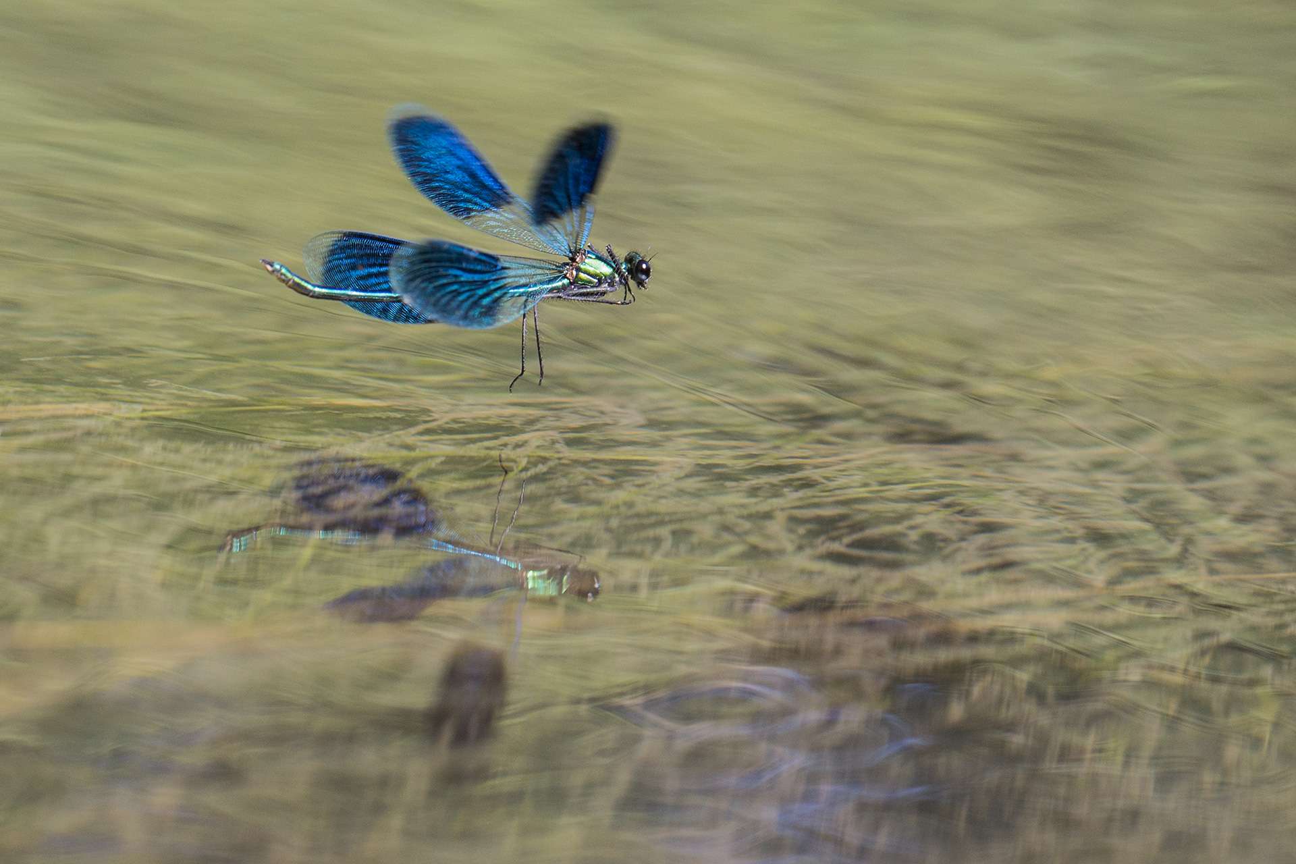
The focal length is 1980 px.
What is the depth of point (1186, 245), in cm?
30.1
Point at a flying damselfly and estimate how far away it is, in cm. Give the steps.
Pixel: (490, 211)
Edges: (264, 266), (646, 258)
Size in the image = √((646 − 264)² + (266 − 258)²) = 382 px
Physical size ≈ 4.6 cm
Depth = focal length × physical size / size in the image = 1980 × 4.6 / 382 = 23.8 cm
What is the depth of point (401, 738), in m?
0.153
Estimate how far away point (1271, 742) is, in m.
0.165
